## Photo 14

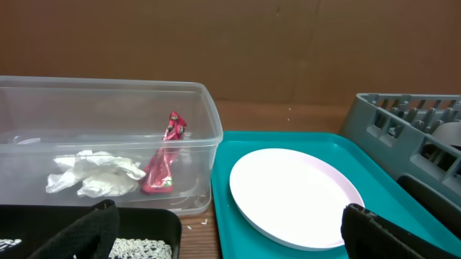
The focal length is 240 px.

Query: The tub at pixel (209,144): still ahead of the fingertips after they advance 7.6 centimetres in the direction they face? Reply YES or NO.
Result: YES.
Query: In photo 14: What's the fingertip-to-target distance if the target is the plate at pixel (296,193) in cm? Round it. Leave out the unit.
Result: 27
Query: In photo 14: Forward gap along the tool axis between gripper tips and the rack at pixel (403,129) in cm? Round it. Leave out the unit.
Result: 28
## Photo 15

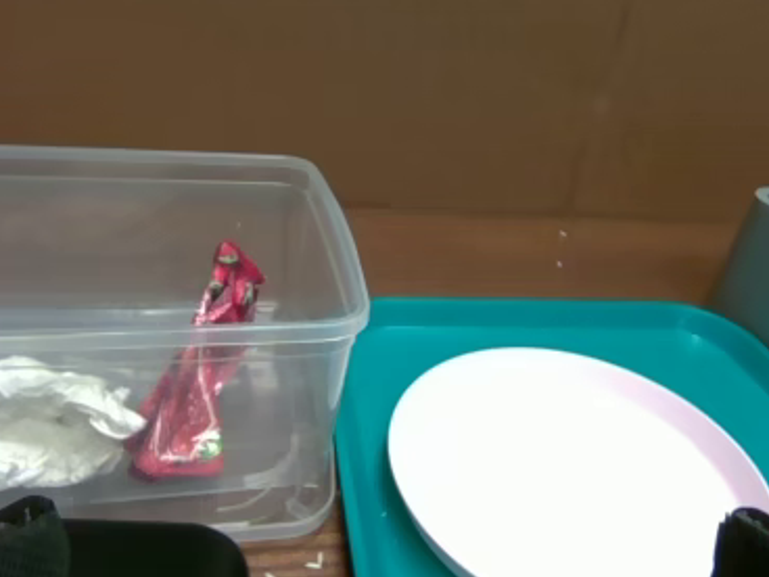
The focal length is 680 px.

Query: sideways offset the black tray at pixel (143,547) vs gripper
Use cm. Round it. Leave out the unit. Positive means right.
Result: -9
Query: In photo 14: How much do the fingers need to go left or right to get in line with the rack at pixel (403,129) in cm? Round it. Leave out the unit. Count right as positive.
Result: 29
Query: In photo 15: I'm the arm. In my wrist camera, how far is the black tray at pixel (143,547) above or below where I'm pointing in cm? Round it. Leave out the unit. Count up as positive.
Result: -12
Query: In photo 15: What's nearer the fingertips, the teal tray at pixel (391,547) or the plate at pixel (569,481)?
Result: teal tray
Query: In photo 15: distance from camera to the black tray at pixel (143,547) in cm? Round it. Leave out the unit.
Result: 24
